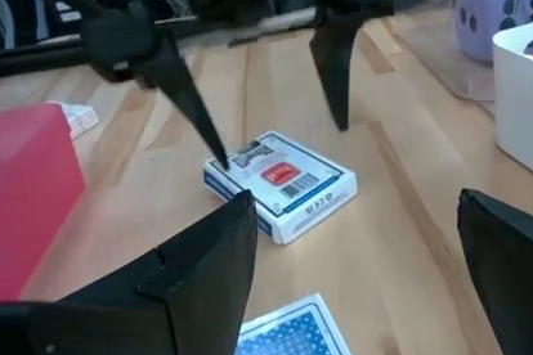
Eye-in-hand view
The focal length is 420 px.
Right now, the blue card is 10.3 cm from the gripper tips.
Right now, the purple die is 35.7 cm from the gripper tips.
Right now, the box at 301,185 is 16.6 cm from the gripper tips.
